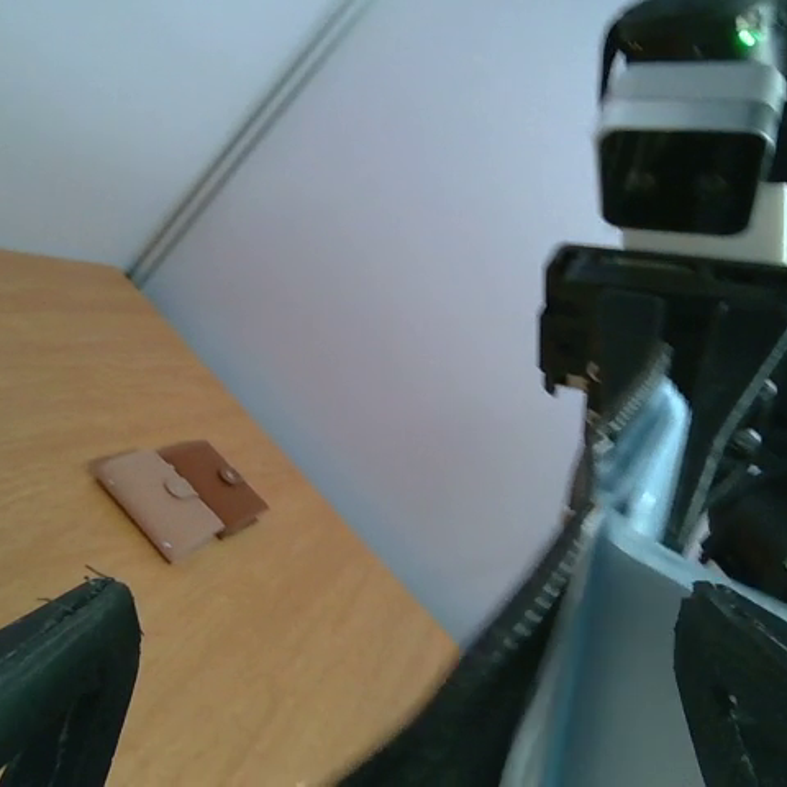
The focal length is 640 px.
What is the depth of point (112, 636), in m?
0.087
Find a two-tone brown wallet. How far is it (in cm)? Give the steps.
Position in the image: (218, 484)
Opposite edges: (185, 442), (247, 525)
Apparent span = sqrt((247 - 185)^2 + (525 - 442)^2) = 104 px
True span ≈ 10.8 cm
Depth = focal length * true span / apparent span = 640 * 10.8 / 104 = 66.5 cm
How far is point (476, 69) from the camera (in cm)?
79.5
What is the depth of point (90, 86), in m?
0.644
